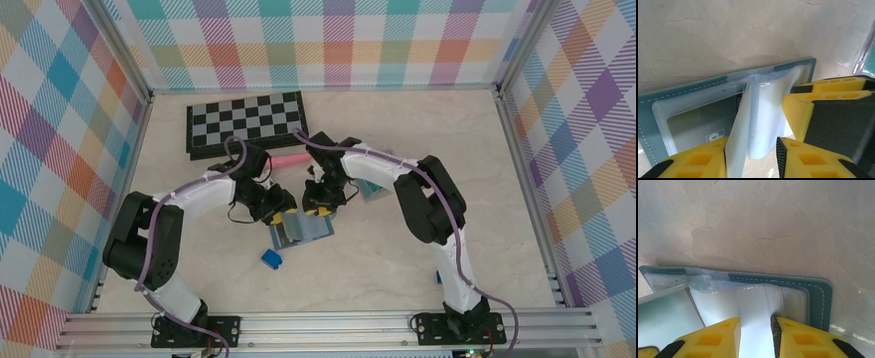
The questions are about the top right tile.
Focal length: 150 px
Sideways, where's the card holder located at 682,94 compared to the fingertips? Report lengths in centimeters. left by 4.3 cm
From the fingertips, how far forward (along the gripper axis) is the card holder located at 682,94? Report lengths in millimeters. 7 mm
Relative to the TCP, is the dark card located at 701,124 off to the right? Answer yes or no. no
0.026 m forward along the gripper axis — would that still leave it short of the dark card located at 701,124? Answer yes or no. no
